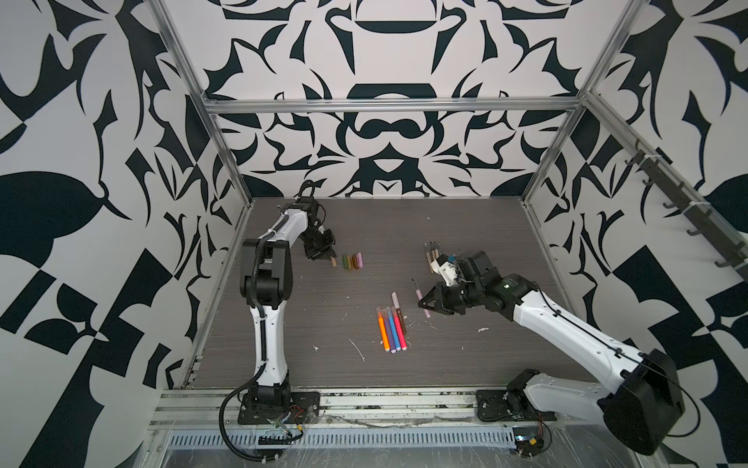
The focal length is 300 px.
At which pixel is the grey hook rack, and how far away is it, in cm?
(696, 213), 59.6 cm
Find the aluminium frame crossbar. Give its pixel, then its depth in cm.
(337, 105), 97.2 cm
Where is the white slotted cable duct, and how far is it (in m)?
(465, 437), 0.713 m
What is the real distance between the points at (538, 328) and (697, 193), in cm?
46.4
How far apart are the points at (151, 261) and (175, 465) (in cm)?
48.0
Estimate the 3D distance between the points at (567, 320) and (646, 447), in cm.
18.0
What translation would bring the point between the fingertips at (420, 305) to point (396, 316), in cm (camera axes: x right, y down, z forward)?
-5.5, 6.6, 12.6
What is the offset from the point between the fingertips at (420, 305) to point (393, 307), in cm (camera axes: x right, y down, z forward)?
-6.2, 4.6, 14.5
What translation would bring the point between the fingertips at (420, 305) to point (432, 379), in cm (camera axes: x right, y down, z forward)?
3.6, 20.6, 2.1
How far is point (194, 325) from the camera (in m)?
0.924
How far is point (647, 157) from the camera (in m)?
0.694
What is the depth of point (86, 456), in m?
0.568
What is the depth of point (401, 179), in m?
1.218
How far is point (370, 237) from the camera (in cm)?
110.8
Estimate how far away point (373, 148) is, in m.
1.097
